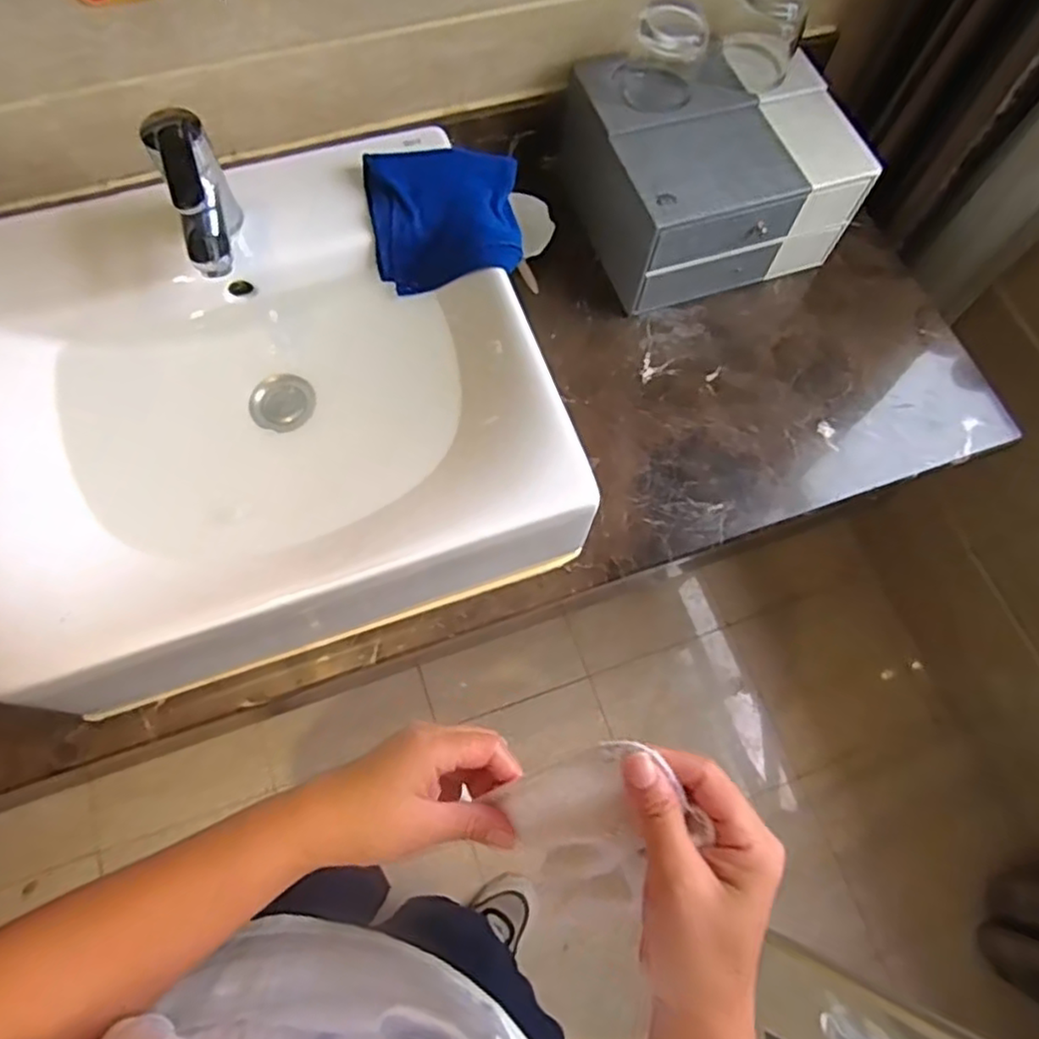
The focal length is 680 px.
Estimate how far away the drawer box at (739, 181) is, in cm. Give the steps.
Edges: (562, 171), (881, 171)
Actual size ≈ 35.2 cm
Size in pixels = 881 - 562 = 319 px
Distance from the camera = focal length * actual size / size in pixels = 680 * 35.2 / 319 = 75.0 cm
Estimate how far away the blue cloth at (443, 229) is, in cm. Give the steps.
Edges: (370, 220), (517, 221)
Actual size ≈ 13.9 cm
Size in pixels = sqrt((517 - 370)^2 + (221 - 220)^2) = 147 px
Distance from the camera = focal length * actual size / size in pixels = 680 * 13.9 / 147 = 64.3 cm
